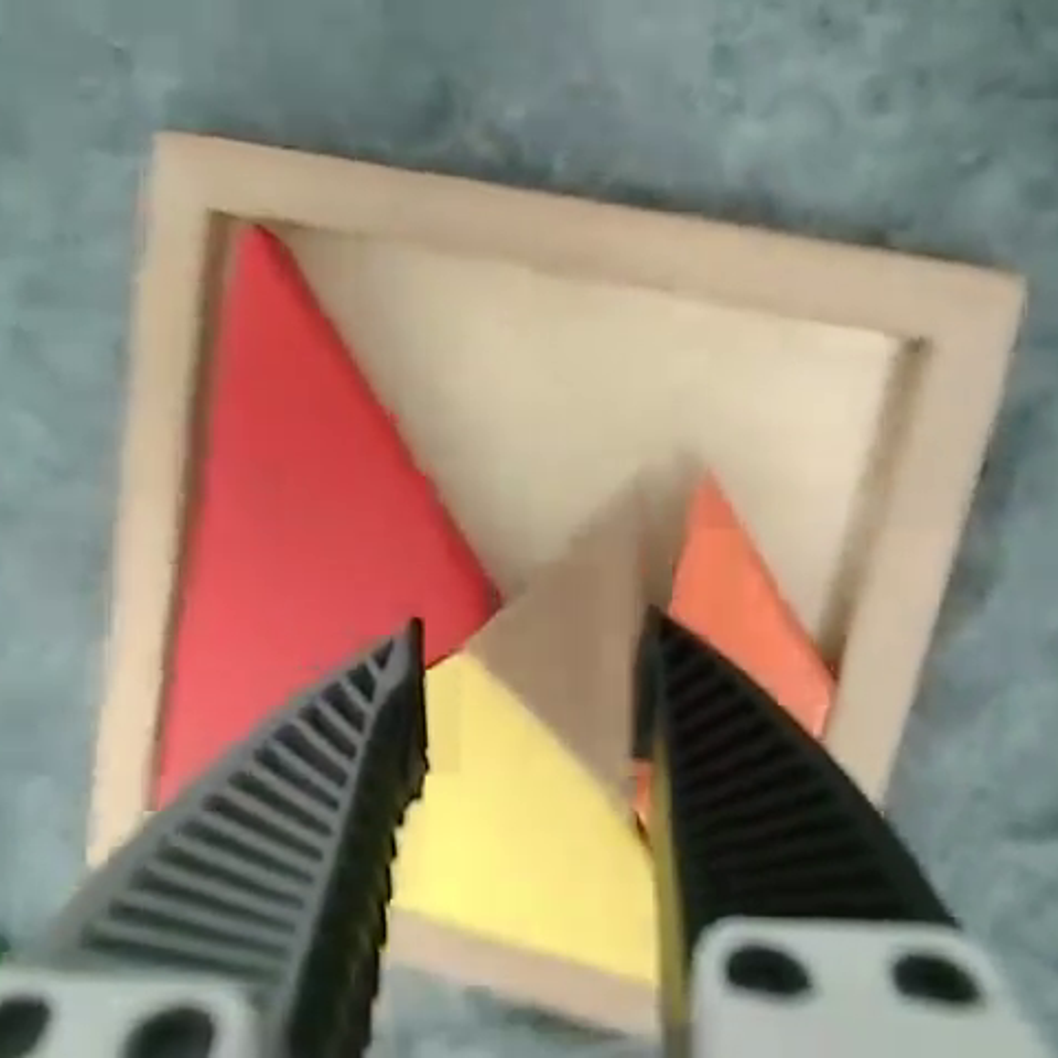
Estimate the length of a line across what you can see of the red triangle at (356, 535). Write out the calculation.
Physical span ≈ 4.4 cm
Edge pixels: (193, 513), (472, 551)
Span in the image = √((472 - 193)² + (551 - 513)²) = 282 px
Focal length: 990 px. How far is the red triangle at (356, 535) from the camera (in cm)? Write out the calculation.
Depth = focal length × physical span / span in the image = 990 × 4.4 / 282 = 15.4 cm
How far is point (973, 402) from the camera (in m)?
0.129
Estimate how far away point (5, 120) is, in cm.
15.8
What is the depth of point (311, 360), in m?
0.147
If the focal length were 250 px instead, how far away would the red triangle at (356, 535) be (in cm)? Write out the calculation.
Depth = focal length × physical span / span in the image = 250 × 4.4 / 282 = 3.9 cm
